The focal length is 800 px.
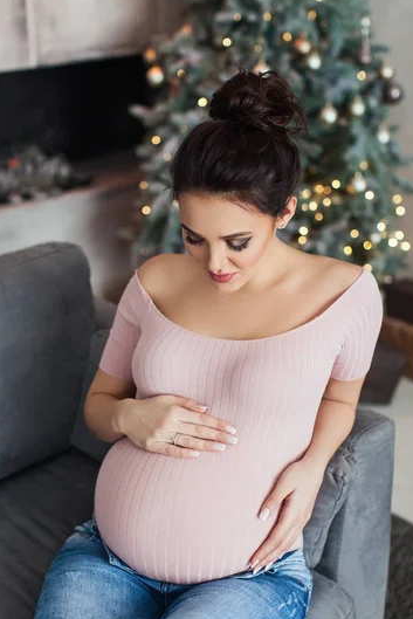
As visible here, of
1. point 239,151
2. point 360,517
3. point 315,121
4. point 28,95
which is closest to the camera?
point 239,151

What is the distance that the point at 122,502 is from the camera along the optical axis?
1273 millimetres

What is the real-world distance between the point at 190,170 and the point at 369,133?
170cm

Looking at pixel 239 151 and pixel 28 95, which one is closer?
pixel 239 151

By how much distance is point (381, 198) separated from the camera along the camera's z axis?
278 centimetres

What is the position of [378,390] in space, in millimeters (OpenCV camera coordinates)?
(604, 284, 2809)

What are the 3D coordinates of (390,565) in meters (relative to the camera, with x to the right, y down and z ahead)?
(0.47, 0.65, 2.01)

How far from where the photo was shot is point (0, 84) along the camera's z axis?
318 cm

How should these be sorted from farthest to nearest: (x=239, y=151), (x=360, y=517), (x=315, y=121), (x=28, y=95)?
(x=28, y=95) > (x=315, y=121) > (x=360, y=517) > (x=239, y=151)

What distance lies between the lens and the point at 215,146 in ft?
3.89

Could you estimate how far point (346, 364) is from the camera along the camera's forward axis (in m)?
1.33

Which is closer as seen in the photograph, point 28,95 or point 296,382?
point 296,382

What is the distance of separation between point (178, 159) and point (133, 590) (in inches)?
26.5

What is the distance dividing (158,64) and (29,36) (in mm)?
510

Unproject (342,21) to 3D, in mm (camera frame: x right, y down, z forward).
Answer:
(447, -948, 2660)

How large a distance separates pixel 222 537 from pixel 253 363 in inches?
10.6

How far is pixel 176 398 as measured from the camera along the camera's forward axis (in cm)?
131

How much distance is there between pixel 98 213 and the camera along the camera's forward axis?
11.1 ft

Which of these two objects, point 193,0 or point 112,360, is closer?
point 112,360

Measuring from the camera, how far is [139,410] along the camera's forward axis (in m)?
1.32

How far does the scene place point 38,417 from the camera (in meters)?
1.72

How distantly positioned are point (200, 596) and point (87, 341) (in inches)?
29.8

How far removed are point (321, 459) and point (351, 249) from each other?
1.65 m
